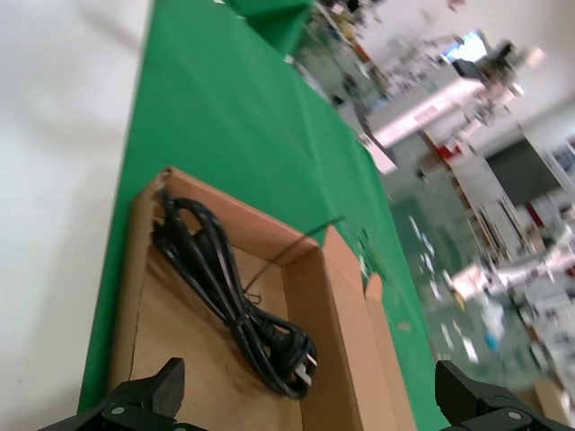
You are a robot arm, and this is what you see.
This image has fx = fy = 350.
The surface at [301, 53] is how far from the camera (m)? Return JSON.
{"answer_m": 3.65}
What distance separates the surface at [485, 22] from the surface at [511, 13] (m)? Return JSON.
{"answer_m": 0.29}
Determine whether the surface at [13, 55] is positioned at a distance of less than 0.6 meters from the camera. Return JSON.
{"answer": true}
